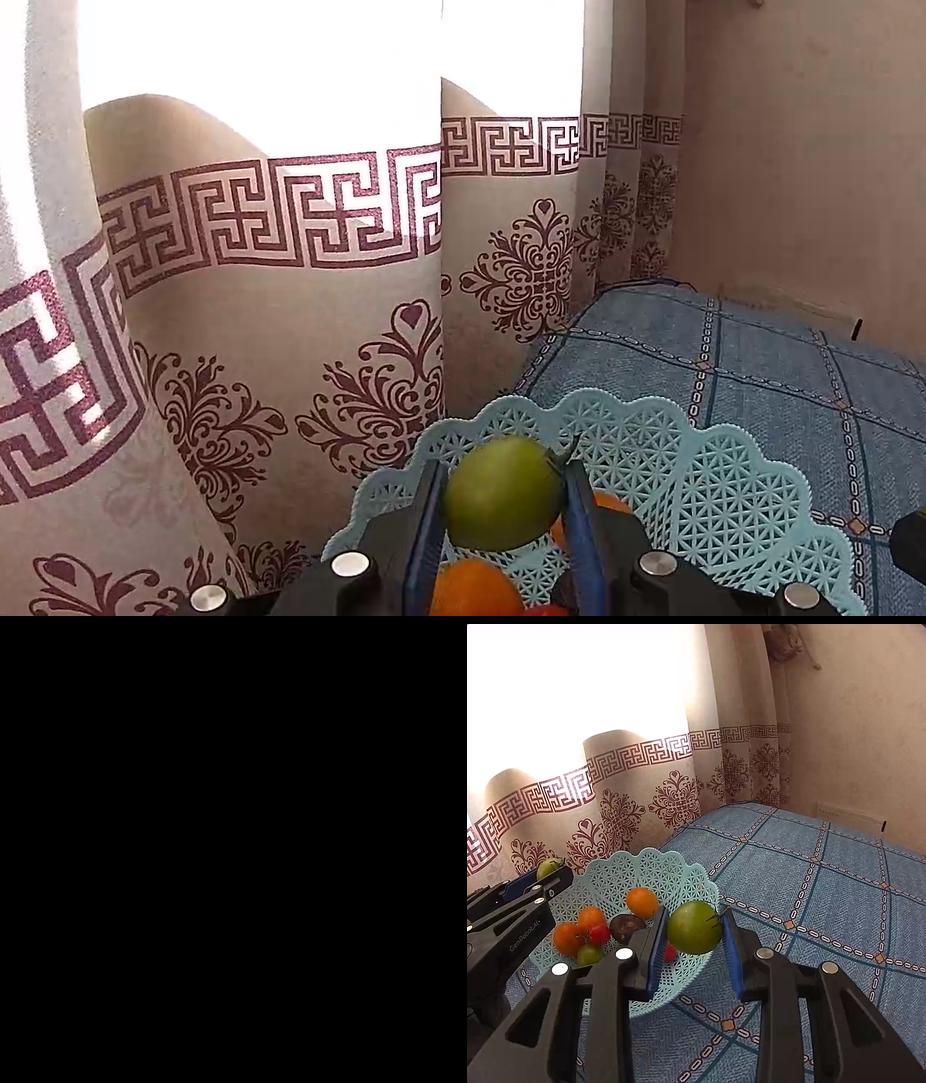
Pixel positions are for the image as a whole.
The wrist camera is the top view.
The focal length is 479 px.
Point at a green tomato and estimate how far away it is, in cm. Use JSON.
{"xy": [504, 503], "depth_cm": 10.6}
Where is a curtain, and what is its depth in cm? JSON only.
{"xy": [236, 314], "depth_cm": 21.1}
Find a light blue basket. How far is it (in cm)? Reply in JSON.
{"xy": [740, 468], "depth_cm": 21.5}
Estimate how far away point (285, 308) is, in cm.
20.7
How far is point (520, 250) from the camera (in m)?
0.403
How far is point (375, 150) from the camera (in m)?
0.173
